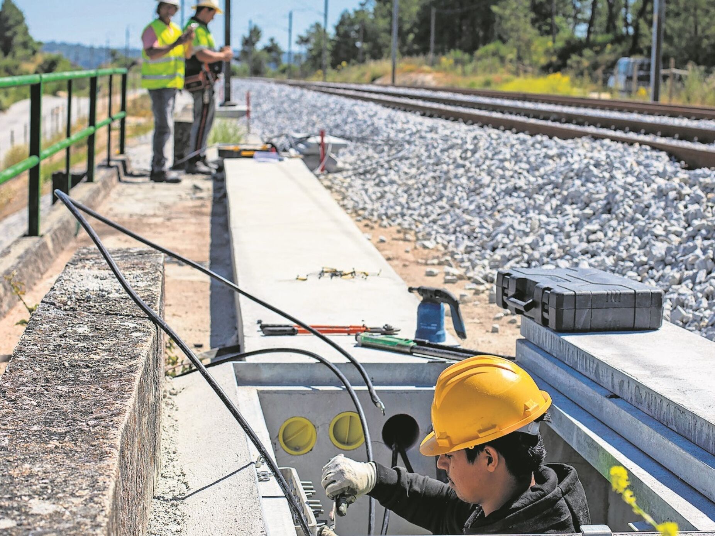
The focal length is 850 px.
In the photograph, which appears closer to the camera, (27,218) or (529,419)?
(529,419)

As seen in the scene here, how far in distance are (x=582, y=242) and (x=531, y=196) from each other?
1641 mm

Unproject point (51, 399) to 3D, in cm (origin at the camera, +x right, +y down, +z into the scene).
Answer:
(-79, 34, 220)

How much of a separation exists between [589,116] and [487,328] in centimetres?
989

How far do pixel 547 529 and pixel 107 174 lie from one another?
878cm

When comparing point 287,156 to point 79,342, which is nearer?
point 79,342

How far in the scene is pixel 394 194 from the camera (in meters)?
10.0

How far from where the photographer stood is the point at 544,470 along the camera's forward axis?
231 centimetres

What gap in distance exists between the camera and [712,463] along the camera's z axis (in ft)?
7.77

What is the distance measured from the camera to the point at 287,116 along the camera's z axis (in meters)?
22.3

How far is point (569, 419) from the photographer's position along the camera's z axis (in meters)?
2.92

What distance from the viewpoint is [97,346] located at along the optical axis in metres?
2.63

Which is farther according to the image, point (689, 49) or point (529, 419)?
point (689, 49)

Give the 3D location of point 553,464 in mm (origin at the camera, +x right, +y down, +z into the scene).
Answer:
(577, 576, 2498)

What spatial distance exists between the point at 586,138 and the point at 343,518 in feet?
23.7

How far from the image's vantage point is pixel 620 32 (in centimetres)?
6125

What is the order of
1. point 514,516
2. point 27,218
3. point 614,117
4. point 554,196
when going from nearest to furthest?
point 514,516, point 554,196, point 27,218, point 614,117

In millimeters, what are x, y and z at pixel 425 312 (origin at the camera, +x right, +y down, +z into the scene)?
(315, 206, 3936)

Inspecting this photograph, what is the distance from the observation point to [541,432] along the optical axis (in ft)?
11.2

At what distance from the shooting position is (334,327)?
4.07 metres

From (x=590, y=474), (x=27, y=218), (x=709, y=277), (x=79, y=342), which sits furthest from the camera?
(x=27, y=218)

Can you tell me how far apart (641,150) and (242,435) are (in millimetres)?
6681

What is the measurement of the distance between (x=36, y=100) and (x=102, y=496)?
4.92 m
